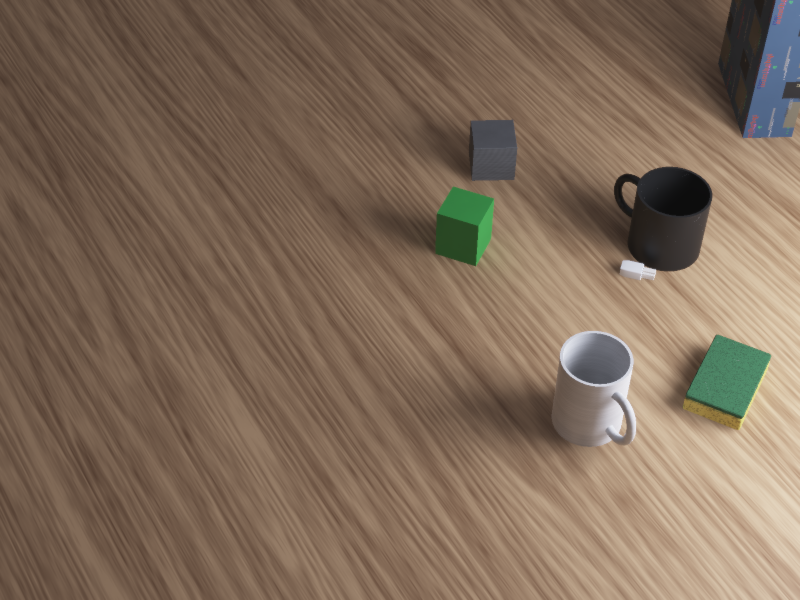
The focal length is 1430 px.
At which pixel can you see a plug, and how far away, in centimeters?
(636, 270), 169.3 centimeters

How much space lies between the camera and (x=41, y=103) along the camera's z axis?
191.3cm

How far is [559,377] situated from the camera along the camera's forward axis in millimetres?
1495

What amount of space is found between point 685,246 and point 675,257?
1.9cm

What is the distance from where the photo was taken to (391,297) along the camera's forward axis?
1678 millimetres

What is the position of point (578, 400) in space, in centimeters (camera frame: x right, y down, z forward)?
(18.4, 10.4, 148.3)

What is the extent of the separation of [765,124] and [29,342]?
965mm

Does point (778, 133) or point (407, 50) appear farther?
point (407, 50)

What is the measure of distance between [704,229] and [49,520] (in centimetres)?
81.3

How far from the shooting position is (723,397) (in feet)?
5.073

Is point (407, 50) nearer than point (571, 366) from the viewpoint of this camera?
No

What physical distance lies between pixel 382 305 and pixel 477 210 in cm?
15.8

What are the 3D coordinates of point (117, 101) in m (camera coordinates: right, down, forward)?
(-0.378, -0.265, 1.918)

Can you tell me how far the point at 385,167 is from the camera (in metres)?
1.833

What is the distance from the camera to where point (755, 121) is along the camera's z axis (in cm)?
185.6

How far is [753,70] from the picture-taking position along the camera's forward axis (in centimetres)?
181.8

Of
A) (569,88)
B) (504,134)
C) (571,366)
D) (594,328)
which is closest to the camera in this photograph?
(571,366)

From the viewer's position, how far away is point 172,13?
205.2 centimetres
